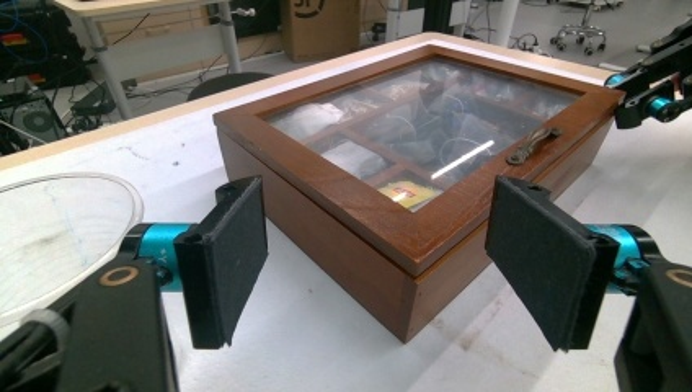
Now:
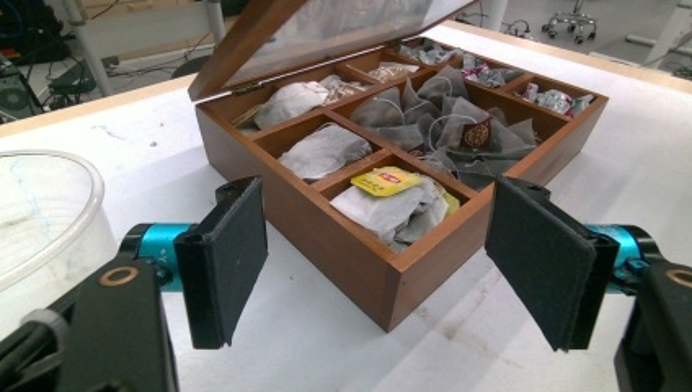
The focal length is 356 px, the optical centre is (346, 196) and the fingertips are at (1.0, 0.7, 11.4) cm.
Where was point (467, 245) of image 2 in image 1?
[480, 258]
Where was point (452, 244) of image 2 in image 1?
[466, 255]
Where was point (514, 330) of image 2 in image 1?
[530, 341]
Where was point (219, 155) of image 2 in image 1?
[239, 173]
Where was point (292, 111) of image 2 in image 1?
[309, 129]
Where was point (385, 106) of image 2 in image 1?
[398, 123]
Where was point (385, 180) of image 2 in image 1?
[400, 194]
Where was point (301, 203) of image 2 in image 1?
[318, 217]
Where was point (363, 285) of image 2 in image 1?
[379, 295]
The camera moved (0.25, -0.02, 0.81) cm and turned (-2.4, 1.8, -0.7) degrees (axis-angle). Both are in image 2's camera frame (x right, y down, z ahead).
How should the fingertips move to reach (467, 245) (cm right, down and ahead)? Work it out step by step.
Same point in image 1: (480, 258)
Lens distortion: small
Without the rotation = (480, 258) rotated by (2.4, -1.8, 0.7) degrees = (466, 244)
Parallax in x = 466 - 467 = -1 px, too small to triangulate
Depth by eye: about 19.8 cm
Right of the camera = (x - centre x) * depth / focal length = (467 - 346) * 19.8 / 356 = 6.7 cm
Down from the camera = (y - centre y) * depth / focal length = (245 - 196) * 19.8 / 356 = 2.7 cm
Offset = (right, down, depth) - fingertips = (6.7, 2.7, 19.8) - (1.0, 0.7, 11.4) = (5.7, 2.0, 8.4) cm
Between the fingers? no
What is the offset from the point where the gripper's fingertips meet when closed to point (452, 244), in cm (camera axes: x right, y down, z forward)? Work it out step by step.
Same point in image 1: (466, 255)
Lens distortion: small
Without the rotation = (466, 255) rotated by (2.4, -1.8, 0.7) degrees = (452, 241)
Parallax in y = 241 - 244 = -3 px, too small to triangulate
Depth by eye: about 17.5 cm
Right of the camera = (x - centre x) * depth / focal length = (452 - 346) * 17.5 / 356 = 5.2 cm
Down from the camera = (y - centre y) * depth / focal length = (244 - 196) * 17.5 / 356 = 2.4 cm
Offset = (right, down, depth) - fingertips = (5.2, 2.4, 17.5) - (1.0, 0.7, 11.4) = (4.2, 1.7, 6.1) cm
Between the fingers? no
